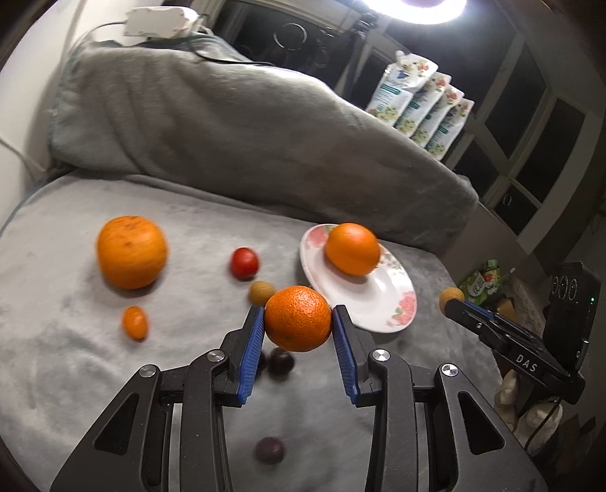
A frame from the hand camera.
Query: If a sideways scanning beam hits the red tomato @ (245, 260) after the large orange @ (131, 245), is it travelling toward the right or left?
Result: Right.
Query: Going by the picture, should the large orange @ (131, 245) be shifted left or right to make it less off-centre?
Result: Right.
